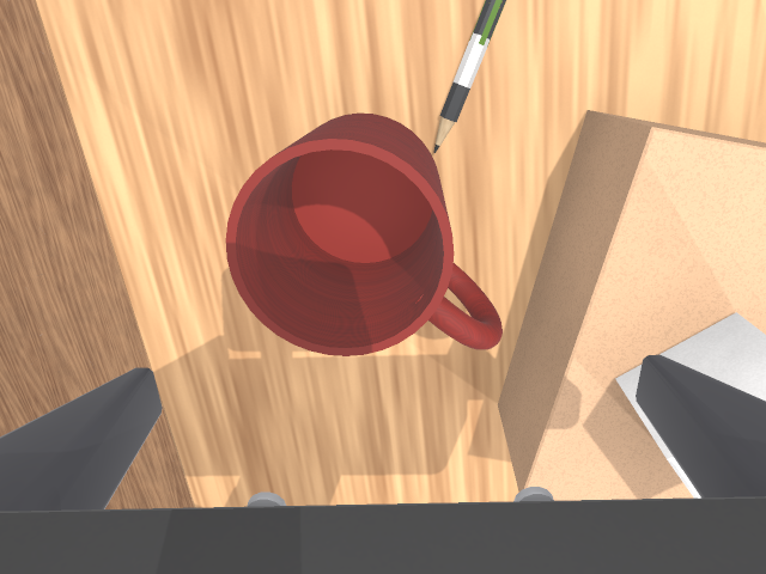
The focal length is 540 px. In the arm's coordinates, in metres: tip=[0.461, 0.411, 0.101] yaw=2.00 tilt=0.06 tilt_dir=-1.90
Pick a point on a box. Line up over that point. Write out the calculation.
Box: pixel (627, 297)
Going straight down, the gripper lands at: (405, 223)
Error right in the picture: about 0.076 m
Error up in the picture: about -0.009 m
Picture right, in the arm's axes = (cos(yaw), sin(yaw)) = (cos(2.00), sin(2.00)) = (-0.416, 0.909)
Picture up, in the arm's axes = (-sin(yaw), cos(yaw)) = (-0.909, -0.416)
Move = error right * picture right + error up * picture up = 0.076 * (-0.416, 0.909) + (-0.009) * (-0.909, -0.416) = (-0.023, 0.073) m
Target = tip + move = (0.461, 0.411) + (-0.023, 0.073) = (0.438, 0.484) m
Length of the move = sqrt((-0.023)^2 + 0.073^2) = 0.077 m
Lined up already (within 0.02 m)? 0.077 >= 0.02, so no
